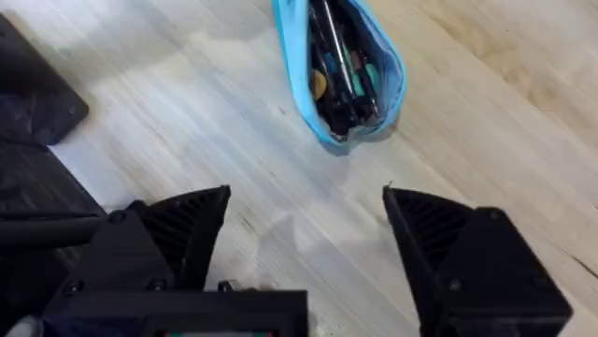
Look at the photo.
Relative to the camera, the bag at column 388, row 80 sits at a depth of 351 mm.
Pixel column 565, row 197 has a depth from the camera of 390 mm.
As the crow flies, the bag at column 388, row 80 to pixel column 496, row 90 is 156 mm.
Pixel column 383, row 37 has a depth from the camera of 323 mm.
The range from the camera to pixel column 377, row 57 is 358 mm.
